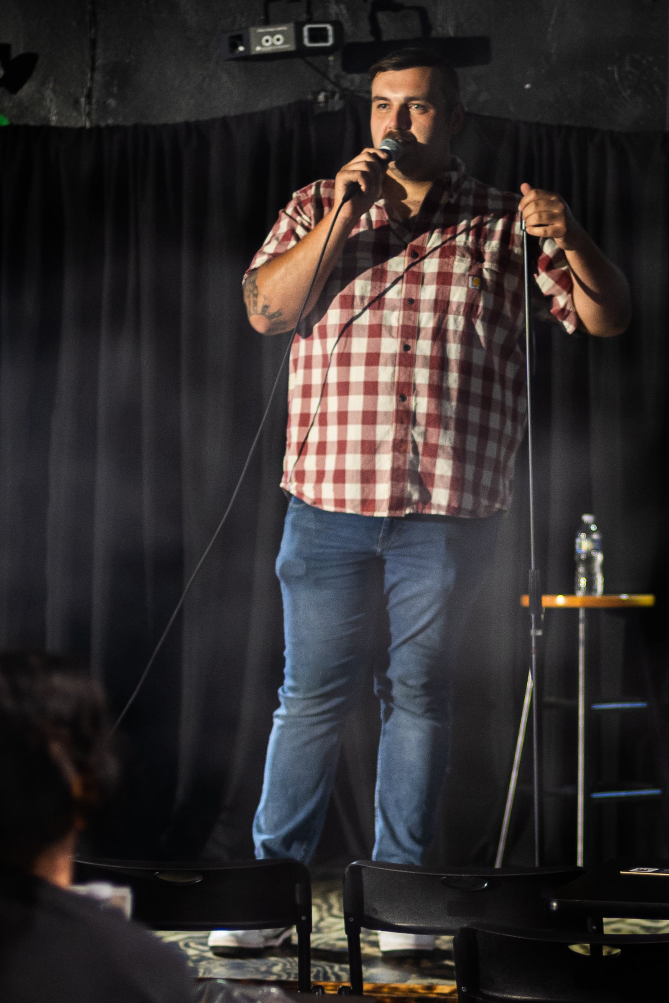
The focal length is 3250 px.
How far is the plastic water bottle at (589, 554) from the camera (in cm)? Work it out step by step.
Endpoints: (589, 514), (589, 595)
Actual span ≈ 18.0 cm
Span in the image = 595 - 514 = 81 px
Distance from the camera = focal length · actual span / span in the image = 3250 · 18.0 / 81 = 722.2 cm
